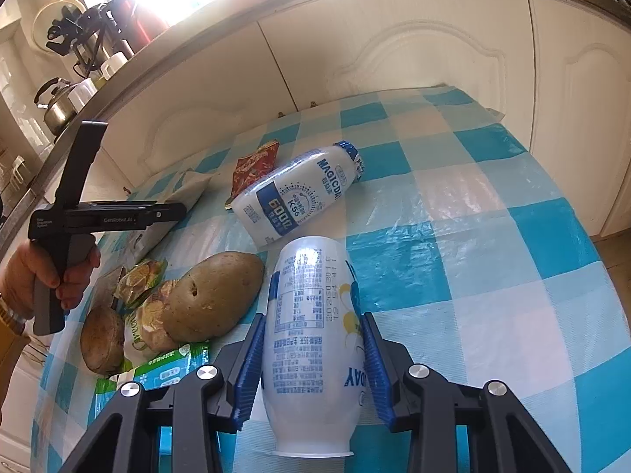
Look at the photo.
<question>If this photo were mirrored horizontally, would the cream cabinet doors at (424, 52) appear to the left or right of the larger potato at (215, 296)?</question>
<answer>left</answer>
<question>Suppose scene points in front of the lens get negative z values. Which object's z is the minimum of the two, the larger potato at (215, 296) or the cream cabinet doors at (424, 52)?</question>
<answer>the cream cabinet doors</answer>
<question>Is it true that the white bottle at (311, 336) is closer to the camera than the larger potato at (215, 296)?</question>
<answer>yes</answer>
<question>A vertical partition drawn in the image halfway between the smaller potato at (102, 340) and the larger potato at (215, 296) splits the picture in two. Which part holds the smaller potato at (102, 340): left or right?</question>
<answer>left</answer>
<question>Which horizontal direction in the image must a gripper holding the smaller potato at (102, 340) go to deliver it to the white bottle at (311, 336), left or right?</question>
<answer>right</answer>
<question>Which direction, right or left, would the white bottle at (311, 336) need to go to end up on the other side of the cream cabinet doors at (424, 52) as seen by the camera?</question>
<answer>right</answer>
